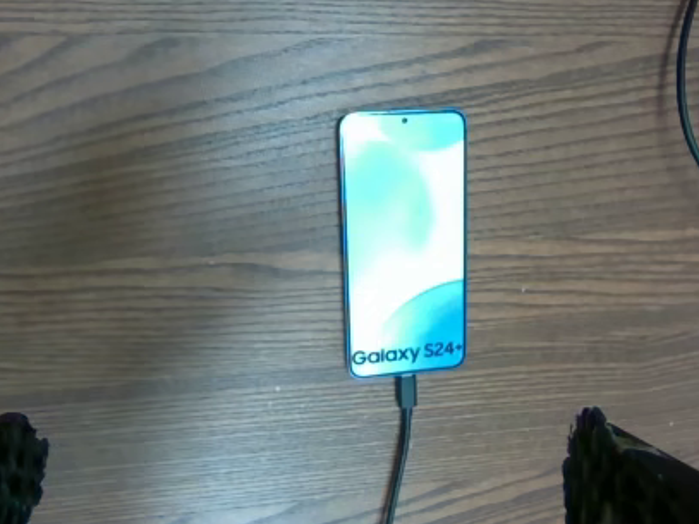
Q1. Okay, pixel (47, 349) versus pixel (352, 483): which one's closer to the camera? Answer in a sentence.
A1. Checking pixel (47, 349) against pixel (352, 483), the one with less depth is pixel (47, 349).

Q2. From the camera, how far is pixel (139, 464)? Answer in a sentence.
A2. The distance from the camera to pixel (139, 464) comes out to 12.9 inches.

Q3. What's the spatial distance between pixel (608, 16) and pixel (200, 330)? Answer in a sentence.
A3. In the real scene, pixel (608, 16) and pixel (200, 330) are separated by 12.2 inches, point to point.

